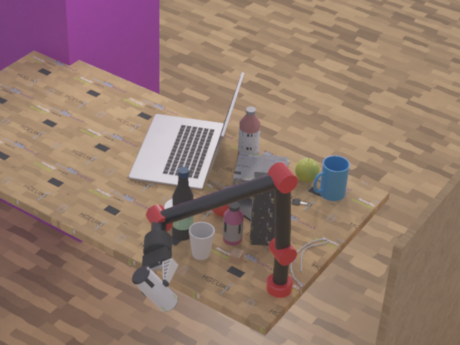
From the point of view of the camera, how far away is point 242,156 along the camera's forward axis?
10.547 feet

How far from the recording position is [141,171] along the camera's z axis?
10.491 ft

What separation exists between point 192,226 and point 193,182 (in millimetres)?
293

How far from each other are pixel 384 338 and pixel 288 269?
0.396 m

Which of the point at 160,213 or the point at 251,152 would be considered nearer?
the point at 160,213

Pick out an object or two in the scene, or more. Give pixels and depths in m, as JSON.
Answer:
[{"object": "cup", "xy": [201, 239], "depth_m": 2.856}, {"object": "cube", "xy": [236, 256], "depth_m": 2.888}]

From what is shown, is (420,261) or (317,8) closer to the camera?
(420,261)

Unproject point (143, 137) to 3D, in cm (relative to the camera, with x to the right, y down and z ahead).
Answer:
(-27.7, -11.1, 335.5)

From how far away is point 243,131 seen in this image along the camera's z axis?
127.12 inches

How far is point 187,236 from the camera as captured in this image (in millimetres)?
2971

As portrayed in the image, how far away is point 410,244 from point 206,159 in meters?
1.055

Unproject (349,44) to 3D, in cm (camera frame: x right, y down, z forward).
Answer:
(62.5, -67.0, 547.9)

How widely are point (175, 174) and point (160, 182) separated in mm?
57

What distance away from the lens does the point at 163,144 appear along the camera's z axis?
10.865 feet

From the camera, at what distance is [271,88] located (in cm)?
512.3

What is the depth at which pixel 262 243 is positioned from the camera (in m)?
2.967

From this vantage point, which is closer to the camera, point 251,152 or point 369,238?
point 251,152

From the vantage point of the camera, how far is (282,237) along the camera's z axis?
8.823ft
